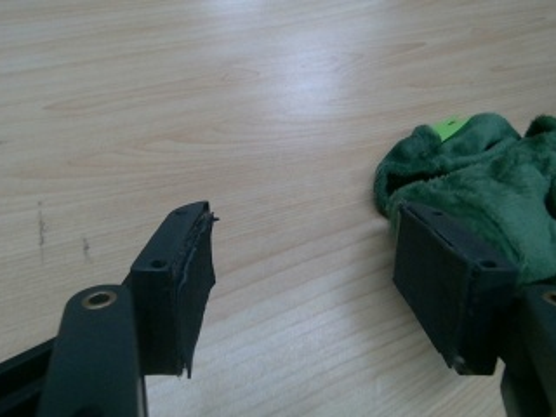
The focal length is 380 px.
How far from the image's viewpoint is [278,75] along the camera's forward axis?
0.301 metres

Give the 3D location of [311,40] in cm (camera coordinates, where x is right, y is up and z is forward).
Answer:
(3.0, 15.0, 33.7)

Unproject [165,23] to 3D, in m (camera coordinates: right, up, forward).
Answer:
(-0.099, 0.163, 0.327)

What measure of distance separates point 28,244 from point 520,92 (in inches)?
15.11

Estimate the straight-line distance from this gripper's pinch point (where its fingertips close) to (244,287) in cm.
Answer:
8.9

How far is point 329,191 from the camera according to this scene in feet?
0.780

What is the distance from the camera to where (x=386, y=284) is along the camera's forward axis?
0.674 ft

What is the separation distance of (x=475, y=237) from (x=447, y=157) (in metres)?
0.157

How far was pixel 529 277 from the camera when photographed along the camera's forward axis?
0.571 ft

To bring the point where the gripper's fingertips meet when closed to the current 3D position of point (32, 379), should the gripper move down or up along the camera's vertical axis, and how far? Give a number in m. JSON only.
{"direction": "down", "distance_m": 0.021}

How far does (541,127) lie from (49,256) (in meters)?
0.295

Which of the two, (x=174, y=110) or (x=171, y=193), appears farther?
(x=174, y=110)

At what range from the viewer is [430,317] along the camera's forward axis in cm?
8.7

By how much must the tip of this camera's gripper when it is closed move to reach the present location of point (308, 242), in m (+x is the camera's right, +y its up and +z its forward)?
(0.012, -0.012, 0.101)

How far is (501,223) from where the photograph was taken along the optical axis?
18.0 centimetres

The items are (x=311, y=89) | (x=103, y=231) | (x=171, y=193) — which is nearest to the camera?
(x=103, y=231)

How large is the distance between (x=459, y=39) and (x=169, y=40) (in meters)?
0.275

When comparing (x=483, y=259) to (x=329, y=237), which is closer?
(x=483, y=259)

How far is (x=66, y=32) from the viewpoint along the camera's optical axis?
0.991ft

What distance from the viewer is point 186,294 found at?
0.244 feet

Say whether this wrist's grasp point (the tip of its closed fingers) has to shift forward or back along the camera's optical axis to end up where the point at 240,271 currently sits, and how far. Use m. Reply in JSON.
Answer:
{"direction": "forward", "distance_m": 0.085}

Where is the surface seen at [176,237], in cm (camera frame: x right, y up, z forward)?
(-2.1, -0.6, 7.8)

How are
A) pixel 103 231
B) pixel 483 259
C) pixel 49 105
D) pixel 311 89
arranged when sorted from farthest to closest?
pixel 311 89 > pixel 49 105 > pixel 103 231 > pixel 483 259

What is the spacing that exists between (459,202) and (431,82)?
0.176 metres

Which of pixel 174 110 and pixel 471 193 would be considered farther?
pixel 174 110

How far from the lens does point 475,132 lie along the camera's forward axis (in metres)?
0.234
